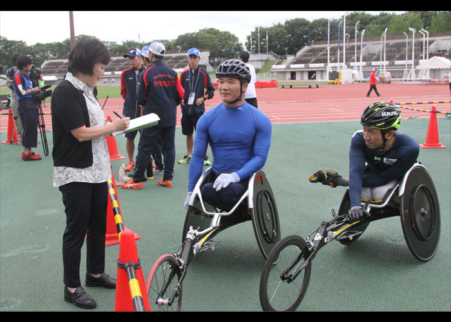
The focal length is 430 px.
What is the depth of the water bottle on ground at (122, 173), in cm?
710.9
